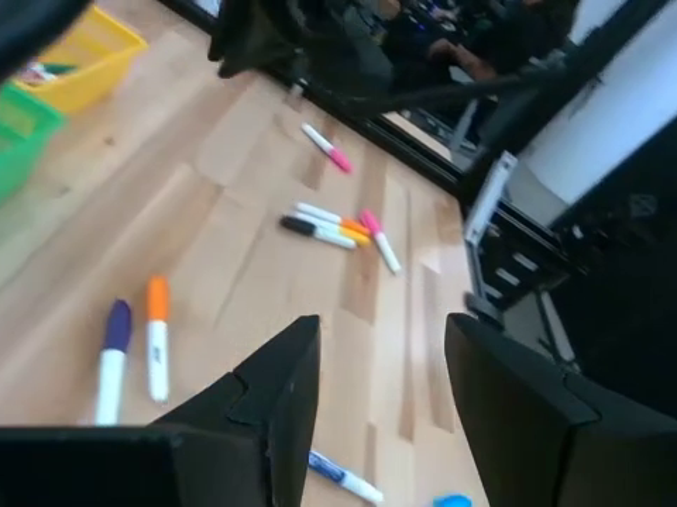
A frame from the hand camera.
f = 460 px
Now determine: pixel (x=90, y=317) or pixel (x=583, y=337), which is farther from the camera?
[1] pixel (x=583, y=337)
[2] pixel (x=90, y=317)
1
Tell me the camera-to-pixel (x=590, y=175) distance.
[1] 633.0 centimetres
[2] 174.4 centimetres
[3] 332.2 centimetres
3
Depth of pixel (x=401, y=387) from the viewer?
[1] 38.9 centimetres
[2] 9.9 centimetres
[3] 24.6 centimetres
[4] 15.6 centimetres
1
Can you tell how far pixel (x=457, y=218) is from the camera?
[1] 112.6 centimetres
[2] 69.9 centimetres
2
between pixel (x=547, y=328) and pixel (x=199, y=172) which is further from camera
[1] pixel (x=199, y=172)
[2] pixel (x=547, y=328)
2
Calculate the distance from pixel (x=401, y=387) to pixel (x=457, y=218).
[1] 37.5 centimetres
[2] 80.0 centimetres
1
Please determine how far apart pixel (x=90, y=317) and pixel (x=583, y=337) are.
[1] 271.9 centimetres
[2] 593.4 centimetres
1
